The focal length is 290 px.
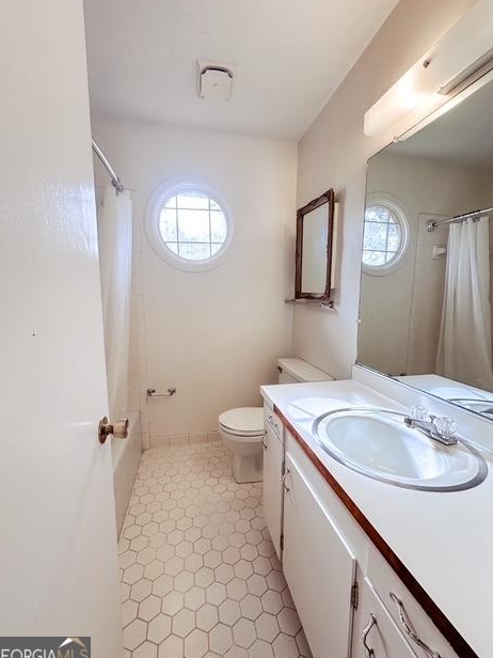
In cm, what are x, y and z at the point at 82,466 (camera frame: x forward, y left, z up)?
(63, 36, -30)

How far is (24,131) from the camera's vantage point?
1.42ft

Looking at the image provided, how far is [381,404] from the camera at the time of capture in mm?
1302

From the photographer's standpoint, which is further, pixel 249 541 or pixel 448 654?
pixel 249 541

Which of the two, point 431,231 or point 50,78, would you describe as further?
point 431,231

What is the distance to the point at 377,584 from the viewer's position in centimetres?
63

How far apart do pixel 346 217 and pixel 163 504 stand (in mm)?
2038

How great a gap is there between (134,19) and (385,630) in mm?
2268

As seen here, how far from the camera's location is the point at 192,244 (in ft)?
7.62

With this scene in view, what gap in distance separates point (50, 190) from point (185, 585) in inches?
63.3

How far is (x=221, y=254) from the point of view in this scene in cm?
232

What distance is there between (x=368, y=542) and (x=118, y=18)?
2149 millimetres

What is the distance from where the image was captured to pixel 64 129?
1.87ft

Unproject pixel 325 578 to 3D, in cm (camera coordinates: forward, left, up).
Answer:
(84, -23, -72)

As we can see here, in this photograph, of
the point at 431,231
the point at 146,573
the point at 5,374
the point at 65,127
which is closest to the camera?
the point at 5,374

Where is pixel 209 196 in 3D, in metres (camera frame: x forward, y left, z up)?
(2.29, 0.29, 1.04)

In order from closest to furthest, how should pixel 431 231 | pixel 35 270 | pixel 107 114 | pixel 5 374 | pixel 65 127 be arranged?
pixel 5 374 < pixel 35 270 < pixel 65 127 < pixel 431 231 < pixel 107 114

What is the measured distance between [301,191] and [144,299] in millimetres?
1477

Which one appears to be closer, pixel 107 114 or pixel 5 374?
pixel 5 374

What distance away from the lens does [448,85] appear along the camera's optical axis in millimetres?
1010

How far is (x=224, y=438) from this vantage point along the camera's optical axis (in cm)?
194

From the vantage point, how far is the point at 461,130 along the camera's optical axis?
1.03 meters

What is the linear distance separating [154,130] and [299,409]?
2159 mm
